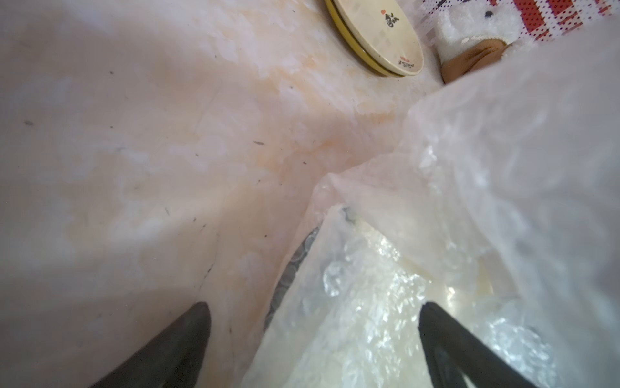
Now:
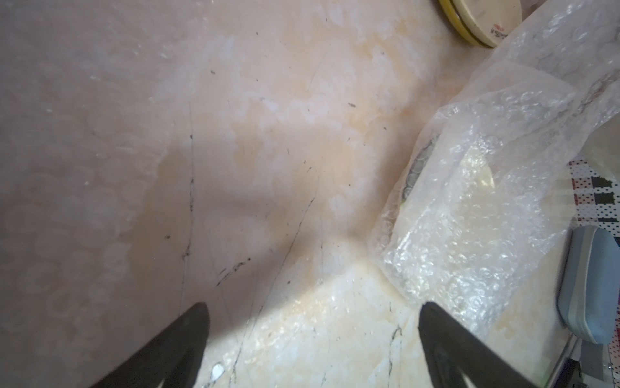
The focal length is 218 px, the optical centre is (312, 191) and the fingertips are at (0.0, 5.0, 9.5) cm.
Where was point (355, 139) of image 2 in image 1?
[267, 180]
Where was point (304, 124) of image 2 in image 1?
[192, 173]
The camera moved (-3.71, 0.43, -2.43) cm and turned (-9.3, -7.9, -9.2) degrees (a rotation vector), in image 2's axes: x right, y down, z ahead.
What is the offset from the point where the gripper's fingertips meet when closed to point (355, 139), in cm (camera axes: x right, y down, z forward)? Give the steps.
Same point in image 1: (267, 180)
Lens distortion: small
With the camera's turn undone = (267, 180) rotated by (9.3, 7.9, 9.2) degrees = (302, 140)
Disparity in x = 302 - 355 = -53 px
Pixels from centre = 302 - 312 = -10 px
Depth = (focal length * move right - pixels from centre * move ahead) / disparity = (218 * (-3.71) - (-10) * (-2.43)) / (-53) = (-808.78 - 24.3) / (-53) = -833.08 / (-53) = 15.7 cm
Right of the camera ~ 3.1 cm
Down from the camera ~ -3.5 cm
From the fingertips = (right, down, depth) - fingertips = (3.1, -3.5, 15.7) - (0.0, 5.0, 9.5) = (3.1, -8.5, 6.2) cm
If I closed now, would that point be between the fingertips? no
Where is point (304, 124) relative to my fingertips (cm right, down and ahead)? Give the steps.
Same point in image 1: (192, 173)
Lens distortion: small
With the camera's turn undone = (192, 173) rotated by (9.3, 7.9, 9.2) degrees = (232, 123)
Disparity in x = 232 - 304 = -72 px
Pixels from centre = 232 - 312 = -80 px
Depth = (focal length * move right - pixels from centre * move ahead) / disparity = (218 * (-3.71) - (-80) * (-2.43)) / (-72) = (-808.78 - 194.4) / (-72) = -1003.18 / (-72) = 13.9 cm
Right of the camera ~ -0.5 cm
Down from the camera ~ -4.0 cm
From the fingertips = (right, down, depth) - fingertips = (-0.5, -4.0, 13.9) - (0.0, 5.0, 9.5) = (-0.5, -9.0, 4.4) cm
If I closed now, would that point be between the fingertips? no
